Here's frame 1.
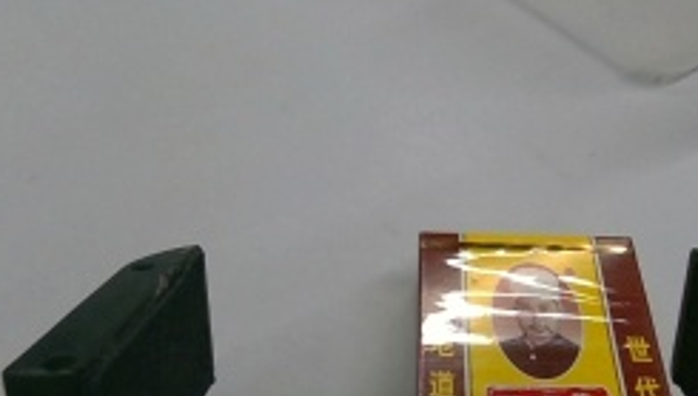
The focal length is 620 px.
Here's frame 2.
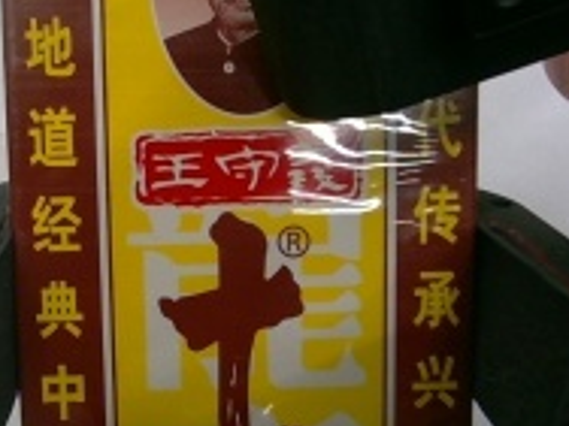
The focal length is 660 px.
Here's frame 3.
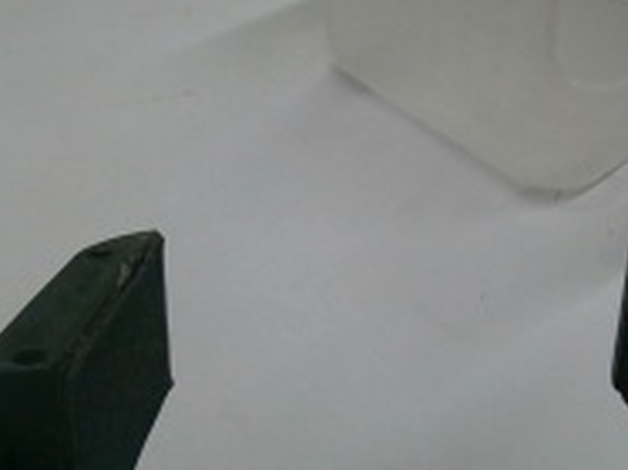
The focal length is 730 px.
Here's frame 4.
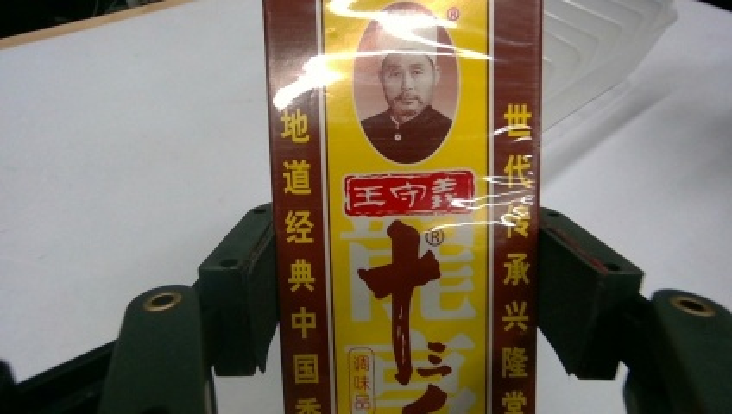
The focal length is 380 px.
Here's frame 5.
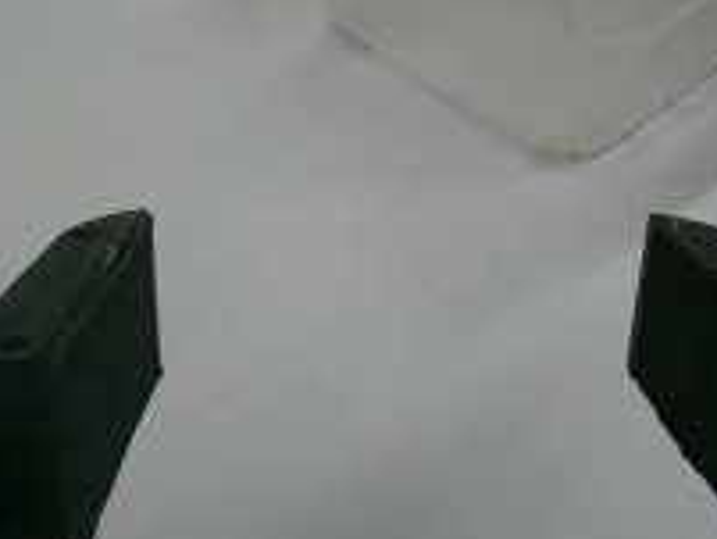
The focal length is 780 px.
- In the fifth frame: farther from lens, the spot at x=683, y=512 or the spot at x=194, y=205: the spot at x=194, y=205
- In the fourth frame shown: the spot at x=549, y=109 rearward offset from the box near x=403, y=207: 16 centimetres
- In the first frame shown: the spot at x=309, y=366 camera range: 17 centimetres
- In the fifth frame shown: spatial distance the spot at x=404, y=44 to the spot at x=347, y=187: 6 centimetres
